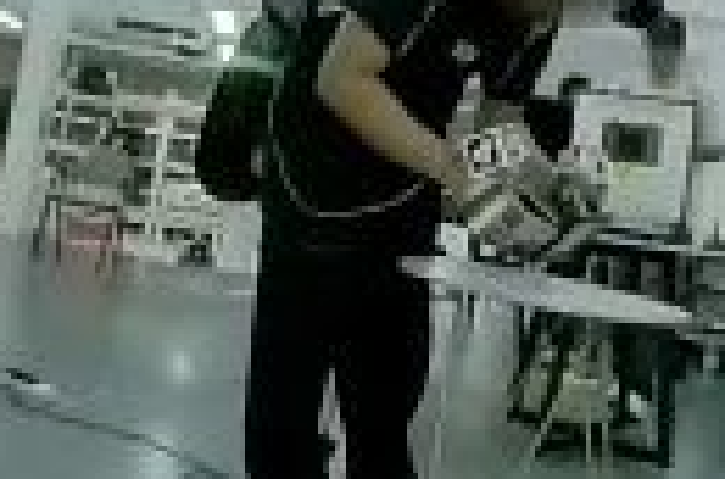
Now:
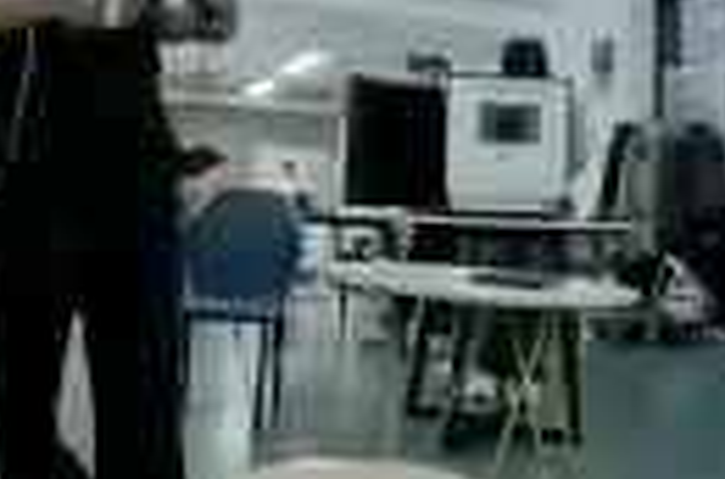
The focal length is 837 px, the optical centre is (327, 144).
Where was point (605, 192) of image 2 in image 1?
out of view
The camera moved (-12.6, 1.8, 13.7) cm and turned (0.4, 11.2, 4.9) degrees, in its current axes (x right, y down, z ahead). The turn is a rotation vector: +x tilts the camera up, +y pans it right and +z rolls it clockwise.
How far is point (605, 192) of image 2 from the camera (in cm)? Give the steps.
Match in image 1: out of view, so can't triangulate
Depth by eye ~ 555.5 cm
